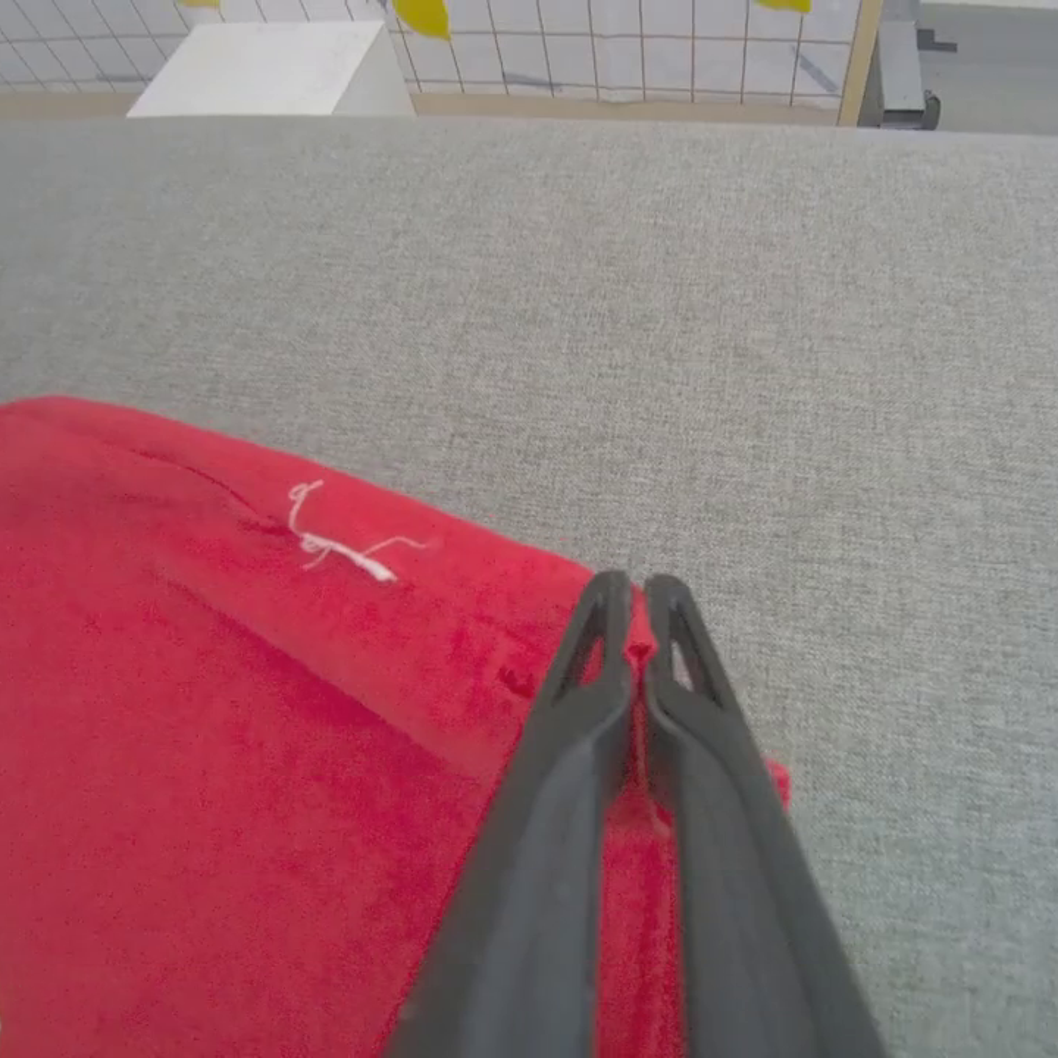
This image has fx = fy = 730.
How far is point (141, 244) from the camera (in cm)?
25.1
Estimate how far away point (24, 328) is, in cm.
23.3
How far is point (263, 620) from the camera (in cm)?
16.6
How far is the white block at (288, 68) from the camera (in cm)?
74.5
